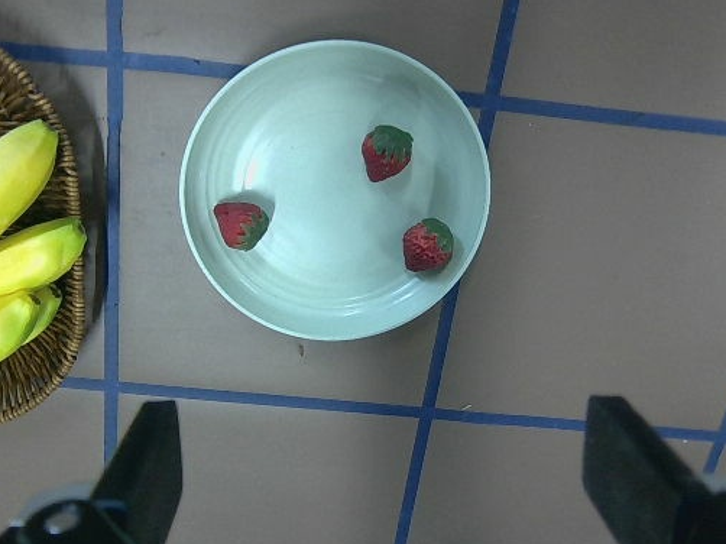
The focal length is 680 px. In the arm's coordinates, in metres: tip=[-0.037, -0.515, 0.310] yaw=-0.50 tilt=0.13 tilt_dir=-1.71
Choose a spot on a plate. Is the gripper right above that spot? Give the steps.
Plate: pixel (321, 120)
Where the gripper would land: (338, 160)
Error right in the image ≈ -0.009 m
Error up in the image ≈ 0.026 m
Image right, in the arm's axes = (cos(yaw), sin(yaw)) = (cos(-0.50), sin(-0.50)) = (0.878, -0.479)
Image up, in the arm's axes = (-sin(yaw), cos(yaw)) = (0.479, 0.878)
Move = error right × image right + error up × image up = -0.009 × (0.878, -0.479) + 0.026 × (0.479, 0.878) = (0.005, 0.027) m
Target = tip + move = (-0.037, -0.515) + (0.005, 0.027) = (-0.032, -0.488) m
Distance to move = √(0.005² + 0.027²) = 0.027 m
Lined up (within 0.02 m)? 0.027 ≥ 0.02, so no
